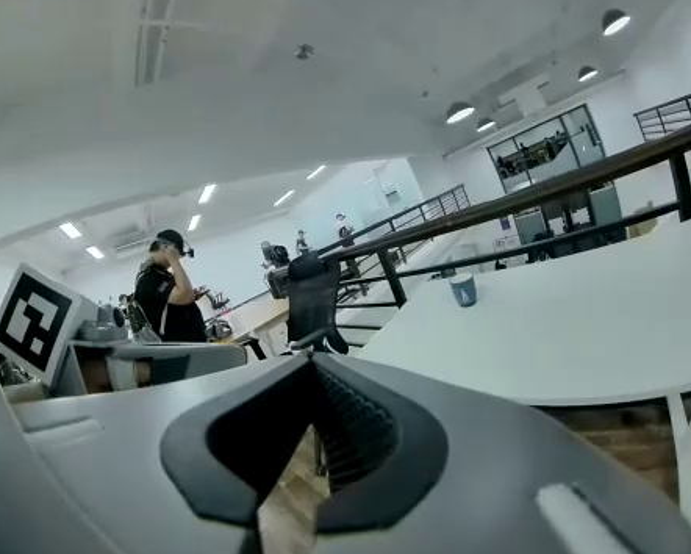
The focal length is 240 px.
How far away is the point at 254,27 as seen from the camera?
1512 mm

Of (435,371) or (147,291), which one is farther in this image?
(147,291)

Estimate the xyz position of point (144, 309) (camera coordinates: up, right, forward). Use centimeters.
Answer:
(-24.4, -124.4, 118.6)

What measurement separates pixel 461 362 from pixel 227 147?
2.831 metres

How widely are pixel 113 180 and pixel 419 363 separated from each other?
2.684 metres

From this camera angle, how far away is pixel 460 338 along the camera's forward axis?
2.006 ft

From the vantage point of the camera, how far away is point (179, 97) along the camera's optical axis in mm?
1700

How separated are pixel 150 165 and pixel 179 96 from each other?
0.865 meters

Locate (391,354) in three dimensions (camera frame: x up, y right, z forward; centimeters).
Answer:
(-22.5, 13.5, 68.3)

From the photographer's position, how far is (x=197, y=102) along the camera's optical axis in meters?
1.847

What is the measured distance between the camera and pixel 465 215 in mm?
963

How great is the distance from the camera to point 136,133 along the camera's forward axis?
4.992 feet

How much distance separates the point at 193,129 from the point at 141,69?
33.08 inches

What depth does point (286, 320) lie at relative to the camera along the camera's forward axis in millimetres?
1713

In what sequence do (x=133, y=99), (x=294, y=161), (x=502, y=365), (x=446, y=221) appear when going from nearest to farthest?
(x=502, y=365) → (x=446, y=221) → (x=133, y=99) → (x=294, y=161)

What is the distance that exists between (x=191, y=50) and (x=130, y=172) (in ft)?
4.711

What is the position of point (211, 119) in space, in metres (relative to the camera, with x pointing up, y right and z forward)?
(1.725, -1.467, 2.002)

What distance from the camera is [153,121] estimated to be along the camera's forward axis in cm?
160.5

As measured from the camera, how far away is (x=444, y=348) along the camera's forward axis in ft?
1.988

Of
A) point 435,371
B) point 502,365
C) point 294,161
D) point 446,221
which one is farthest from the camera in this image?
point 294,161

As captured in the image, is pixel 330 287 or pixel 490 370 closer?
pixel 490 370

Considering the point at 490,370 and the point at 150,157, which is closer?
the point at 490,370

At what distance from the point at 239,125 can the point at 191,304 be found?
2141 millimetres
